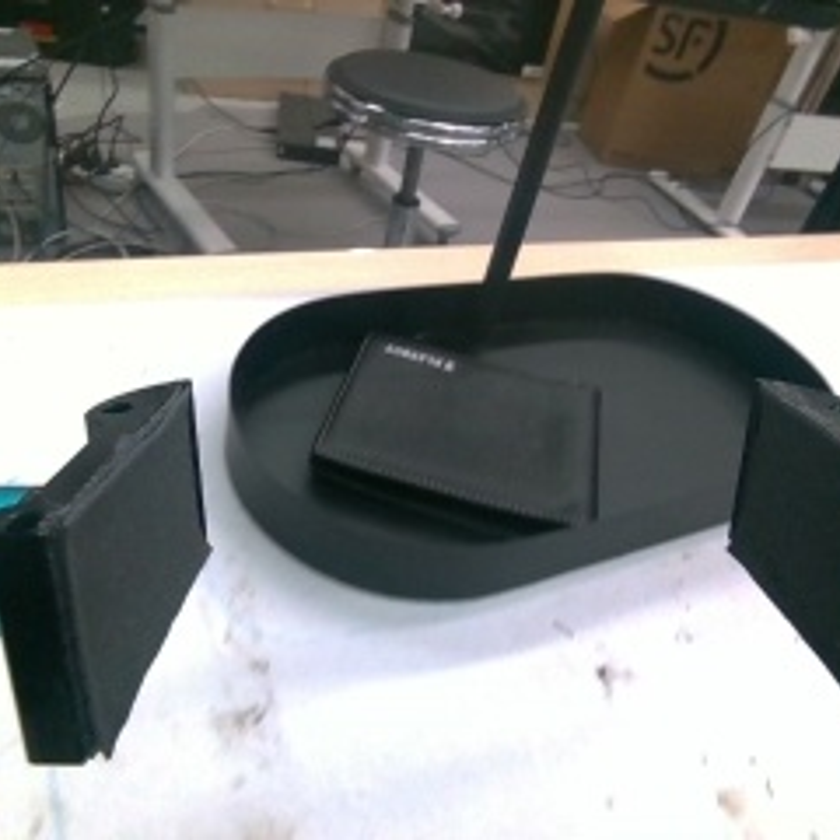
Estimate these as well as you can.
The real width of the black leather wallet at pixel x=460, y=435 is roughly 110 millimeters.
